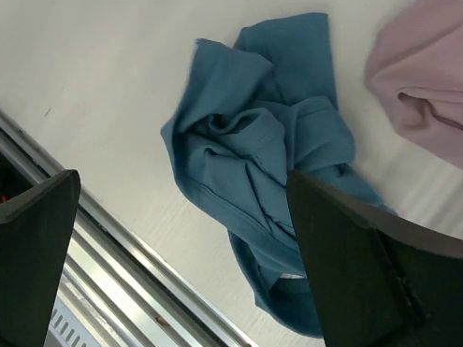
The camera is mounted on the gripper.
Q: What is the distance that the fingertips are from the metal rail seen at <118, 259> (millimetres)?
A: 302mm
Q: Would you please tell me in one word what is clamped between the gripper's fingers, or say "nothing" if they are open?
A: Nothing
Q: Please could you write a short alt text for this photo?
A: A crumpled teal cloth lies on a pale surface near a pink cloth, with black gripper fingers at the edges of the view.
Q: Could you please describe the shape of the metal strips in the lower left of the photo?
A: They are long, straight and narrow.
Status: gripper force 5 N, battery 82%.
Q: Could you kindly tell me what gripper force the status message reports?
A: The status message reports a gripper force of 5 N.
